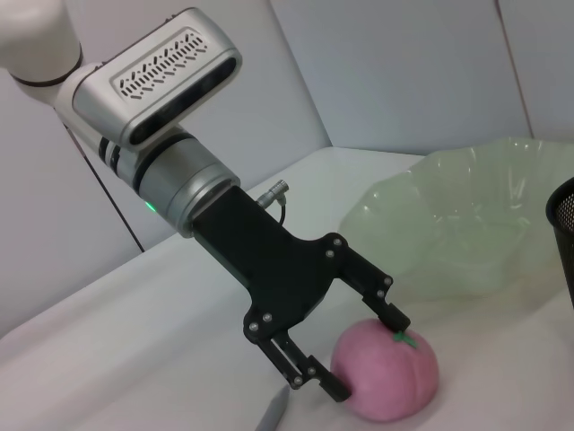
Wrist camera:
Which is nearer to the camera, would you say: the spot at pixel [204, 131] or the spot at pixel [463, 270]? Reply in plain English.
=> That's the spot at pixel [463, 270].
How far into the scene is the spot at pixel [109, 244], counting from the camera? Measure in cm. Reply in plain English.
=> 83.2 cm or so.
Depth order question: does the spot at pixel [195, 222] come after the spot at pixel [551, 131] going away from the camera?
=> no
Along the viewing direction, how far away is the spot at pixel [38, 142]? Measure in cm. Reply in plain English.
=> It's roughly 76.0 cm from the lens.
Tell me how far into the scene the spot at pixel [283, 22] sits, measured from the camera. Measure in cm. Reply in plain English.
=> 85.4 cm.
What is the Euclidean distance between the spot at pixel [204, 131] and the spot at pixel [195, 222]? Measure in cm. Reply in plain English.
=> Around 53.9 cm.
